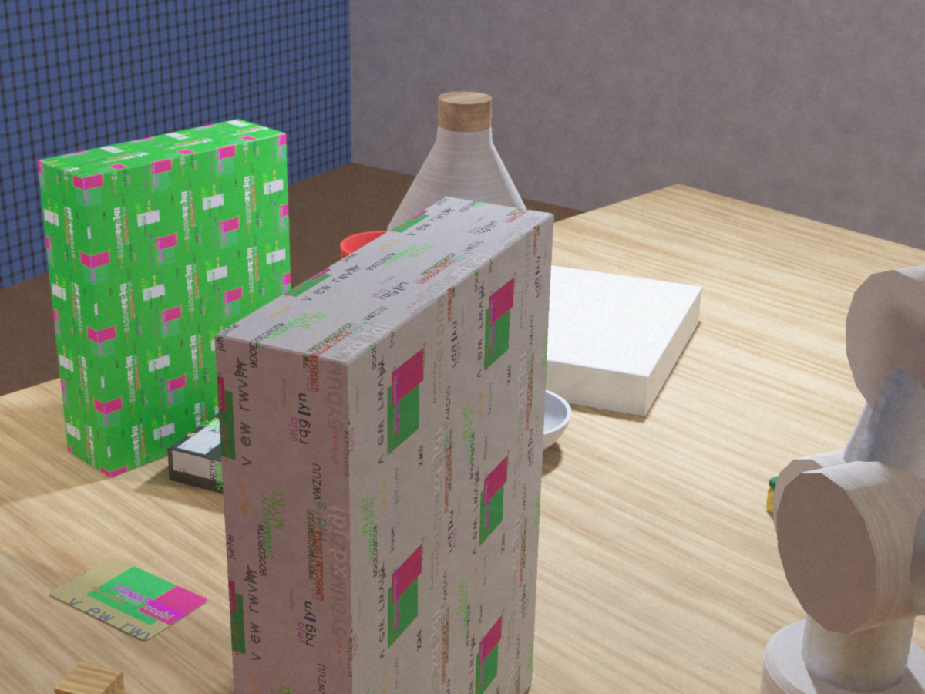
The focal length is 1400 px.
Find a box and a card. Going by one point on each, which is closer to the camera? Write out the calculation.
Box: at (158, 277), depth: about 99.4 cm
Card: at (129, 598), depth: about 87.4 cm
Compare the depths: 87.4 < 99.4
Answer: card
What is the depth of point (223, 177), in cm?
101.0
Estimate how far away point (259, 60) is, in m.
4.511
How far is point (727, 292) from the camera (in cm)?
138.5
